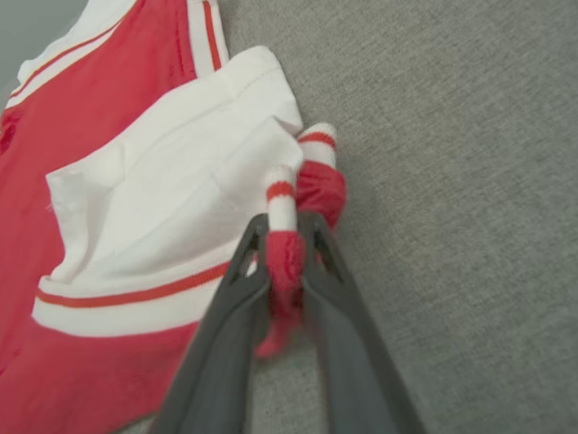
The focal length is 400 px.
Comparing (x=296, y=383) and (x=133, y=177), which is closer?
(x=296, y=383)

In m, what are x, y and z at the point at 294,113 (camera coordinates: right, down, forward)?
(0.002, -0.039, 0.148)

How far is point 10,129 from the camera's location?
0.272 metres

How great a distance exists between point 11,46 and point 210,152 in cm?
79.4

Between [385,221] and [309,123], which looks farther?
[309,123]

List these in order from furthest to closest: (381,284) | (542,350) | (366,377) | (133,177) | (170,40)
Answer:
(170,40)
(133,177)
(381,284)
(542,350)
(366,377)

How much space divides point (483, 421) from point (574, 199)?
0.061m

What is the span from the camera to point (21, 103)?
0.271m

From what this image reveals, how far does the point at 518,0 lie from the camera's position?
0.126 metres

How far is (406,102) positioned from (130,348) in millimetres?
124

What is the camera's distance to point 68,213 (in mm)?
170

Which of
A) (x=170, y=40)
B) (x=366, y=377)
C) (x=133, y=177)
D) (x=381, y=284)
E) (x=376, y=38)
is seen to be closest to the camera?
(x=366, y=377)

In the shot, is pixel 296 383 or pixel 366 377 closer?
pixel 366 377

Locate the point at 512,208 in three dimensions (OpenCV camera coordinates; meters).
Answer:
(0.061, -0.003, 0.111)

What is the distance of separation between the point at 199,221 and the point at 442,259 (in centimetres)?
7.1

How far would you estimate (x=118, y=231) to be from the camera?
0.163 m

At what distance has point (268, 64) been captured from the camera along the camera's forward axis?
6.48 inches

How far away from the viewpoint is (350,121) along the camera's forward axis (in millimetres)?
143

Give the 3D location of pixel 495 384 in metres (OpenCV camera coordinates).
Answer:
(0.052, 0.042, 0.105)

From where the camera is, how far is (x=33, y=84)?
27.4 cm

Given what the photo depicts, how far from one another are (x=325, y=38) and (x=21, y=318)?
7.60 inches

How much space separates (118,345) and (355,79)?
126mm

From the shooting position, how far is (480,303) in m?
0.110
